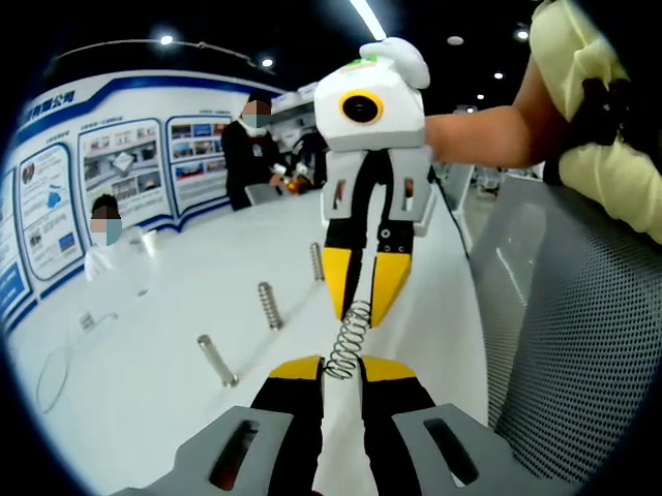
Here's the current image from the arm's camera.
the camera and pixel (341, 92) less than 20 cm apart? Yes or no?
yes
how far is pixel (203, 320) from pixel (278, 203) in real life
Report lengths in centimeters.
108.0 cm
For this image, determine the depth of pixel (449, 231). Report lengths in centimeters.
47.5 cm
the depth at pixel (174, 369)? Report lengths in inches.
6.6 in
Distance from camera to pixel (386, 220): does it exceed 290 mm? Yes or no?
no
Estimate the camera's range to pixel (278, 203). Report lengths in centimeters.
124.7 cm
